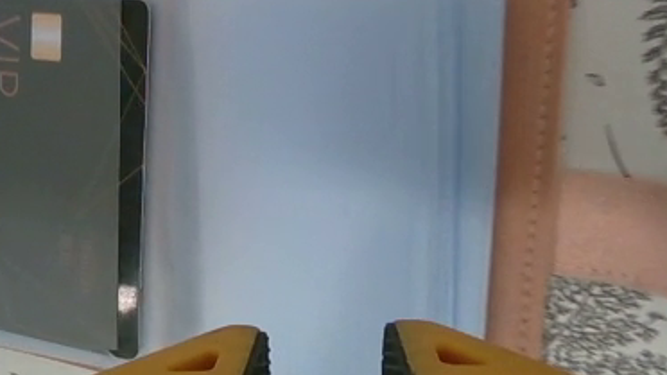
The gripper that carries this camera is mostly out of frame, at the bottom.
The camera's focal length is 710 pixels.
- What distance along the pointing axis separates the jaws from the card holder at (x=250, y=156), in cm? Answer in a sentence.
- The along-axis distance from the fingertips to the card holder works out to 6 centimetres.
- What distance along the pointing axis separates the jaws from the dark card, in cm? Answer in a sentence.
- The along-axis distance from the fingertips to the dark card works out to 8 centimetres.
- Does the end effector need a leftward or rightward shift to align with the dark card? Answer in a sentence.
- Compared with the jaws, the dark card is off to the left.
